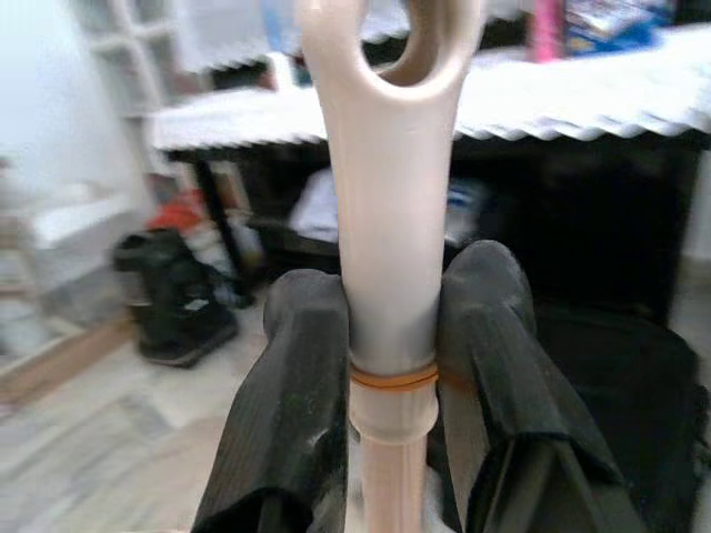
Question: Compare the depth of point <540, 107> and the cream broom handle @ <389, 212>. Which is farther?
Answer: Point <540, 107>

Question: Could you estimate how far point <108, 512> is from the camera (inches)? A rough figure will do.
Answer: Roughly 40 in

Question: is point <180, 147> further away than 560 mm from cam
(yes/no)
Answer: Yes

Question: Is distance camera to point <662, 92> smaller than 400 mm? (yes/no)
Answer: No

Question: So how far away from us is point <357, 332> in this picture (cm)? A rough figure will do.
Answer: Roughly 9 cm

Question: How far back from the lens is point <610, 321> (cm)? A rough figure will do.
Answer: Roughly 93 cm

